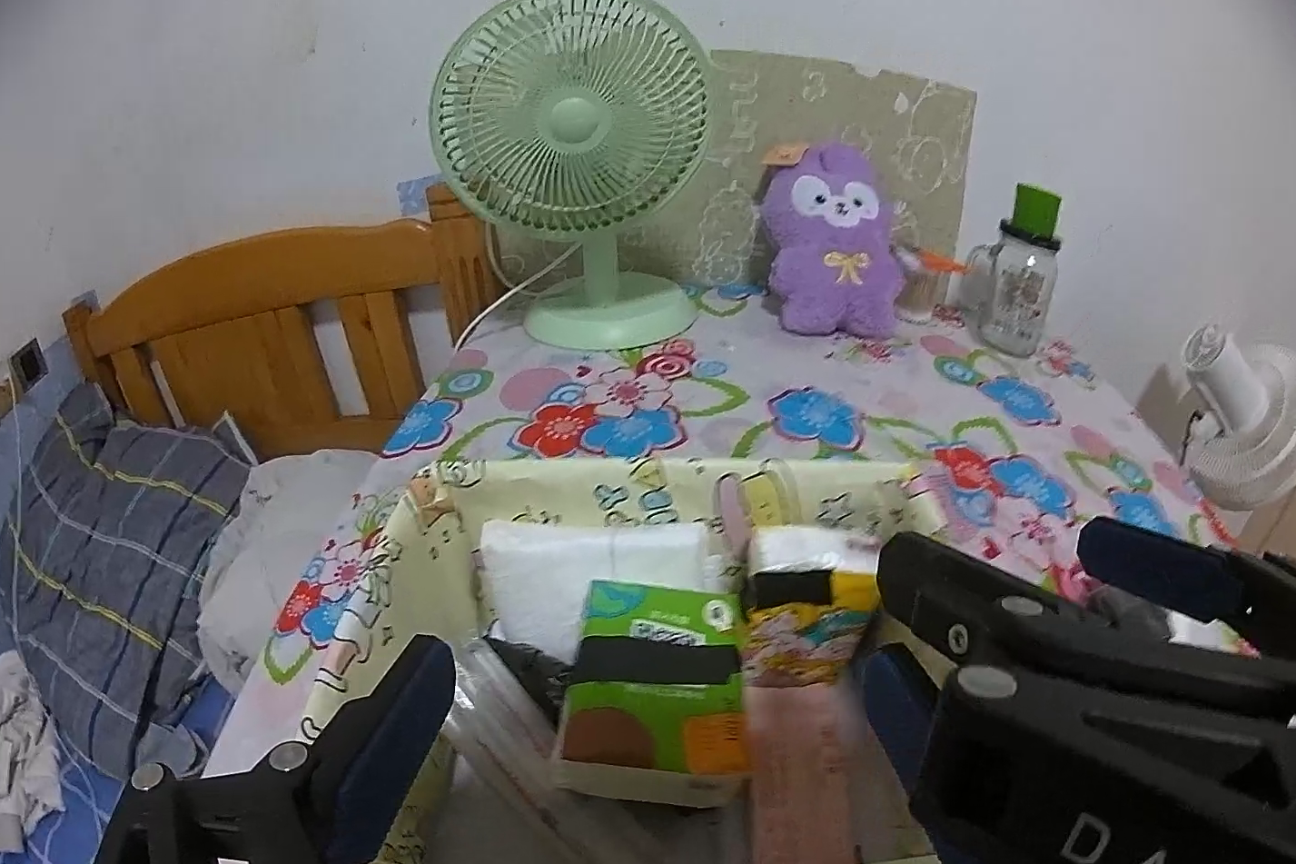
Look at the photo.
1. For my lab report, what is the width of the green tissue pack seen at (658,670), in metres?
It measures about 0.051 m.
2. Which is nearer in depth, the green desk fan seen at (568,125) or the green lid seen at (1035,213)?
Looks like the green desk fan.
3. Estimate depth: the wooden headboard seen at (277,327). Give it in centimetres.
The depth is 63.9 cm.
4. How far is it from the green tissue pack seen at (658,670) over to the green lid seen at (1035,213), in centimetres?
That's roughly 56.3 cm.
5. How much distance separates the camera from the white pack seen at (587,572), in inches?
Close to 7.8 in.
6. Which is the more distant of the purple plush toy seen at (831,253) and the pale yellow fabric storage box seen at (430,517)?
The purple plush toy sits farther back.
